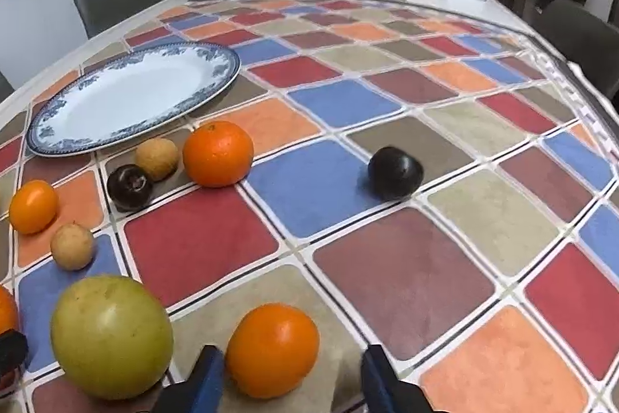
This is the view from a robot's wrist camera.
Query: To centre the large green-yellow fruit at pixel 110,328 by trimming the frame, which side should I trim, right or left?
Result: Right
Query: Approaching the large green-yellow fruit at pixel 110,328 to sweep it apart from the orange at pixel 272,349: come at it from the right or left, in camera terms?
Result: Right
Query: Someone faces the lens and wants the dark fruit at pixel 396,173. Starting from the orange at pixel 272,349, which way should they reach, their right or left?
Result: Left
Query: Does the orange at pixel 272,349 miss out on being the more distant of it and the dark fruit at pixel 396,173 from the lens?
Result: Yes
Query: If a depth map placed the dark fruit at pixel 396,173 at the distance where the large green-yellow fruit at pixel 110,328 really is, would the mapped distance for the dark fruit at pixel 396,173 be too low or too high?
Result: Too low
